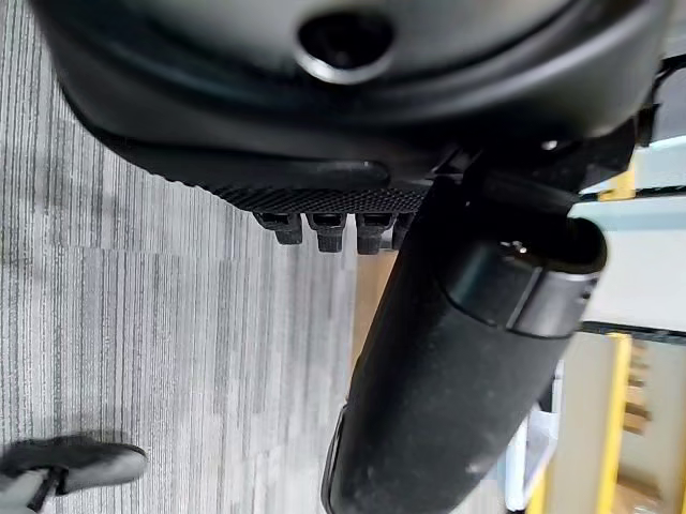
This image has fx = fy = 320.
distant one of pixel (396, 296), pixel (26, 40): pixel (26, 40)
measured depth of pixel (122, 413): 0.560 metres
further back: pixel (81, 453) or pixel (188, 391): pixel (188, 391)
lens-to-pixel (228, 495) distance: 0.725 metres
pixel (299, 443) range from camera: 0.875 metres
